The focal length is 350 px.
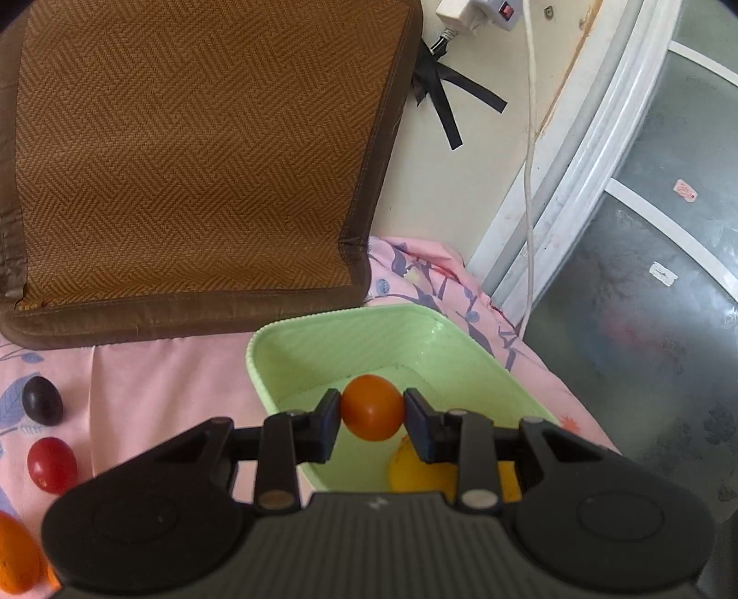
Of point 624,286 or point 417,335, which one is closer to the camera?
point 417,335

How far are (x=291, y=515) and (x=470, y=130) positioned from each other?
436mm

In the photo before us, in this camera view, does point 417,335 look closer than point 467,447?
No

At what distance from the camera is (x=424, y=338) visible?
0.909 feet

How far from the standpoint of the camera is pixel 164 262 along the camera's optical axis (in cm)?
25.2

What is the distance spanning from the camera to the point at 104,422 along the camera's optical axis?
14.1cm

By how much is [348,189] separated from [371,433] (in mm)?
249

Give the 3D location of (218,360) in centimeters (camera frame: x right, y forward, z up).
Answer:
(-11.1, 22.1, -3.0)

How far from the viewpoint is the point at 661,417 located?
0.335 m

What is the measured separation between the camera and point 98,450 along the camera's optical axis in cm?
12.6

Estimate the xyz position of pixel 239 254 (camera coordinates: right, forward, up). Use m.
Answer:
(-0.127, 0.295, 0.057)

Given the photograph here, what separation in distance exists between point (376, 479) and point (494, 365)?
0.125m

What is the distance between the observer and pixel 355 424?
139 millimetres

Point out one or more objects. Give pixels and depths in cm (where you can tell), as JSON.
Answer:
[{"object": "dark grape", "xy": [42, 400]}, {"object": "woven brown cushion", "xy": [193, 152], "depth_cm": 21.8}, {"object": "green tray", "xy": [461, 341], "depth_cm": 26.6}, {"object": "red tomato", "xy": [51, 464]}, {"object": "pink floral sheet", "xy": [175, 382], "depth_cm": 18.9}]

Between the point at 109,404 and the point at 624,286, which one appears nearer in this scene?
the point at 109,404

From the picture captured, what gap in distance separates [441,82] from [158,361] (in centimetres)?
37.3

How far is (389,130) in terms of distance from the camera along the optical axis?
0.295 m

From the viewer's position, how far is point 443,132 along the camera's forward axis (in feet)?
1.170
